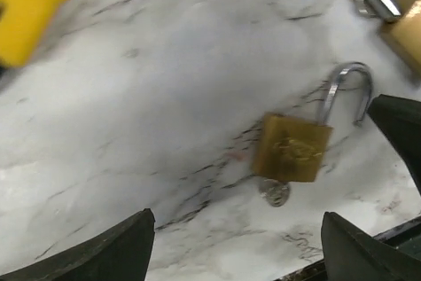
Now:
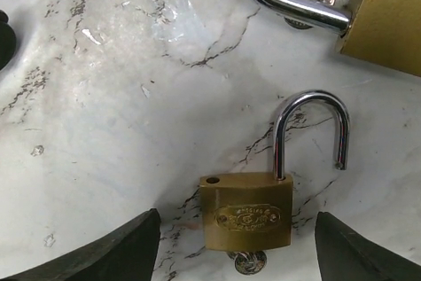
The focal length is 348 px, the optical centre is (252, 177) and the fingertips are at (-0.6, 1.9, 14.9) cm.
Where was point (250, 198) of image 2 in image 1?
[304, 135]
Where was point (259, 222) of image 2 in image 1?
[305, 156]
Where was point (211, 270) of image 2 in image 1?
[239, 203]
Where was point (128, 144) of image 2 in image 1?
[216, 70]
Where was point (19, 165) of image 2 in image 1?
[105, 63]
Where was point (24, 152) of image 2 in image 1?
[116, 52]
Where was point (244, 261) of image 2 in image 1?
[275, 193]
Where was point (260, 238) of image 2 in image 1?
[300, 170]
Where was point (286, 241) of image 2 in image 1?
[315, 177]
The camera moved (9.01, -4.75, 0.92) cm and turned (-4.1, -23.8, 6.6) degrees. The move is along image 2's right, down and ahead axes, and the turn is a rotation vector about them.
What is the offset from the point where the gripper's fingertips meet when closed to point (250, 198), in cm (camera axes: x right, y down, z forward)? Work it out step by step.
In image 1: (304, 135)
Lens distortion: small
With the camera's turn undone = (304, 135) rotated by (4.1, 23.8, -6.6) degrees = (465, 84)
Disparity in x = 465 - 250 = 215 px
Pixels from centre = 465 - 252 = 213 px
Depth = (focal length · move right - pixels from centre · move ahead) / disparity = (348 · 9.01 - 213 · 0.92) / 215 = (3135.48 - 195.96) / 215 = 2939.52 / 215 = 13.7 cm
Right of the camera = (x - centre x) · depth / focal length = (250 - 252) · 13.7 / 348 = -0.1 cm
Down from the camera = (y - centre y) · depth / focal length = (198 - 177) · 13.7 / 348 = 0.8 cm
From the fingertips = (right, down, depth) - fingertips = (-0.1, 0.8, 13.7) - (-0.6, 1.9, 14.9) = (0.5, -1.1, -1.2) cm
Between the fingers? maybe
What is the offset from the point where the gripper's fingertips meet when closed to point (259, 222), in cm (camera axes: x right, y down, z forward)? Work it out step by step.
In image 1: (305, 156)
Lens distortion: small
With the camera's turn undone = (305, 156) rotated by (4.1, 23.8, -6.6) degrees = (469, 108)
Disparity in x = 469 - 259 = 210 px
Pixels from centre = 469 - 252 = 217 px
Depth = (focal length · move right - pixels from centre · move ahead) / disparity = (348 · 9.01 - 217 · 0.92) / 210 = (3135.48 - 199.64) / 210 = 2935.84 / 210 = 14.0 cm
Right of the camera = (x - centre x) · depth / focal length = (259 - 252) · 14.0 / 348 = 0.3 cm
Down from the camera = (y - centre y) · depth / focal length = (222 - 177) · 14.0 / 348 = 1.8 cm
From the fingertips = (right, down, depth) - fingertips = (0.3, 1.8, 14.0) - (-0.6, 1.9, 14.9) = (0.9, -0.1, -0.9) cm
Between the fingers? yes
